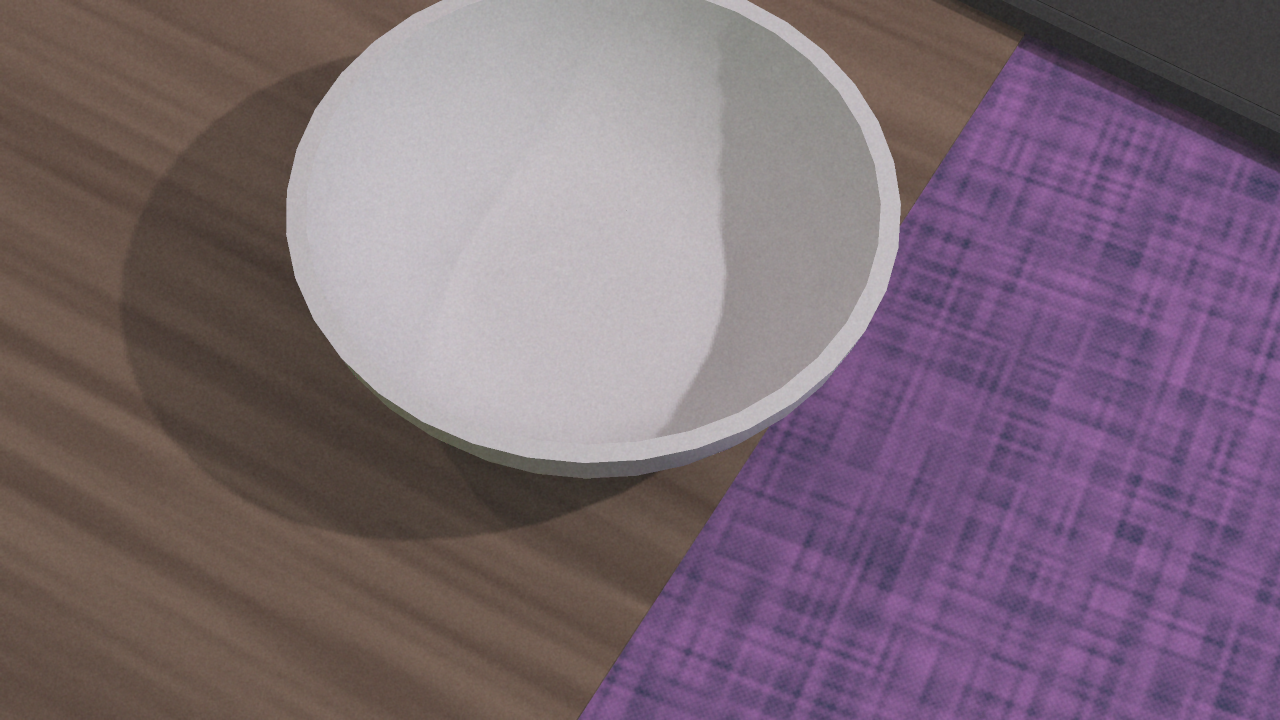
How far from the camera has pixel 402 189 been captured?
0.38 metres

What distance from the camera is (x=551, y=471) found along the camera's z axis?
336mm

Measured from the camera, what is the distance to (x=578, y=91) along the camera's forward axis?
388 millimetres

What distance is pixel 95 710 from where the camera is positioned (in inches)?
13.39

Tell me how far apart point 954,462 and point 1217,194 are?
0.231ft

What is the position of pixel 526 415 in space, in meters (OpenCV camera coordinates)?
(-0.017, 0.008, 0.362)

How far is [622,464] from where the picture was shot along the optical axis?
0.33 m

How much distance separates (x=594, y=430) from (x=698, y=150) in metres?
0.05

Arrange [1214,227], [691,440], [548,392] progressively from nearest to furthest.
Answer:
[691,440] < [548,392] < [1214,227]

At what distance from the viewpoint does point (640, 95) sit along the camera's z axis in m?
0.39

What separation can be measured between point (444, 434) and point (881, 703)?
0.244 feet

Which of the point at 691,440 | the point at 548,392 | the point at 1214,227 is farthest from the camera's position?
the point at 1214,227

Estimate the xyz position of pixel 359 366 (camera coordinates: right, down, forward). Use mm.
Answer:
(-40, 1, 338)

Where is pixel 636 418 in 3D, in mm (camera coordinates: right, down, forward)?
(-1, 9, 362)

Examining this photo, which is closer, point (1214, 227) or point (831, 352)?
point (831, 352)

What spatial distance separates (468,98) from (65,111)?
0.07m

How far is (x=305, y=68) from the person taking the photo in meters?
0.41

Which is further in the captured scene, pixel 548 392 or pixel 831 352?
pixel 548 392

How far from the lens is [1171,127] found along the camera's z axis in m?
0.40

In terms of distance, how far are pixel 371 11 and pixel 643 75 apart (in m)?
0.06

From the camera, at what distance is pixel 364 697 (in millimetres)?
342

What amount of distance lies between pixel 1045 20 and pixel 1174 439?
3.16 inches
